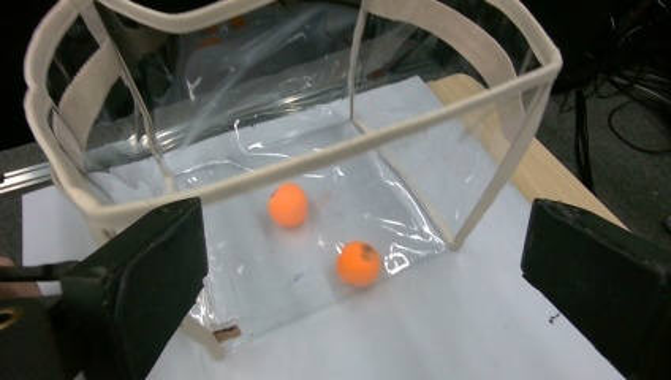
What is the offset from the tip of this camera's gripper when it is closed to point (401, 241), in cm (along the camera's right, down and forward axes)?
(5.8, 4.6, 23.6)

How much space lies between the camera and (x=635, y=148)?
4.184ft

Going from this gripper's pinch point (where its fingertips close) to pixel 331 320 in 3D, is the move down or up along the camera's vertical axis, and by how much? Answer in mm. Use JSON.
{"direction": "down", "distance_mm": 110}

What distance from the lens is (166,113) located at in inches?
12.50

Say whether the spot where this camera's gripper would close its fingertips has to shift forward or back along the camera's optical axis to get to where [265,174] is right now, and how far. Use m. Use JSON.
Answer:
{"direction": "forward", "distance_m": 0.019}

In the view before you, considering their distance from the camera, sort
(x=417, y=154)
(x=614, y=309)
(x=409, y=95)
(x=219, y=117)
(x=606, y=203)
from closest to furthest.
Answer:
(x=614, y=309) → (x=219, y=117) → (x=417, y=154) → (x=409, y=95) → (x=606, y=203)

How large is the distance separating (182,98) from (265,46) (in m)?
0.09

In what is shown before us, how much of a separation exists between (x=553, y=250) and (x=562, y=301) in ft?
0.04

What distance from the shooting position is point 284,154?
0.40 metres

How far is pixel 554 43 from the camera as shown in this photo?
4.266ft

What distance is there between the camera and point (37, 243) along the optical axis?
0.34m

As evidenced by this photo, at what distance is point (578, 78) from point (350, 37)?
146.3 cm

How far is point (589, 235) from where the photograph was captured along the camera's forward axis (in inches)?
2.85

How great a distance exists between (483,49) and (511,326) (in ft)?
0.78

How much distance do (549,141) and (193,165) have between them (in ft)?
4.38

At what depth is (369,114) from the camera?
0.44 metres

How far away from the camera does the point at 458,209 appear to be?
0.37 metres

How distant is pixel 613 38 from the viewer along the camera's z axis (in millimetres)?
1381

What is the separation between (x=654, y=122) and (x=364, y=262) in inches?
64.72

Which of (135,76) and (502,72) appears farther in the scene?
(135,76)

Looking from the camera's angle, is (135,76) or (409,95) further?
(409,95)

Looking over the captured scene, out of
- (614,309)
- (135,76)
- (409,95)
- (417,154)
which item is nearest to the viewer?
(614,309)

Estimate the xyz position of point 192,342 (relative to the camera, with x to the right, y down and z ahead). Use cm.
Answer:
(-12.2, 13.1, 29.2)

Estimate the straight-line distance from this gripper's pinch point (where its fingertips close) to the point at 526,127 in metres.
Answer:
0.15

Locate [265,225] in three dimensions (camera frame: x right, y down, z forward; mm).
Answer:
(-72, 37, 354)

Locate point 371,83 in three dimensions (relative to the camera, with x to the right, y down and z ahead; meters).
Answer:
(0.049, -0.143, 0.464)

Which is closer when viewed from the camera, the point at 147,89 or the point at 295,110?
the point at 147,89
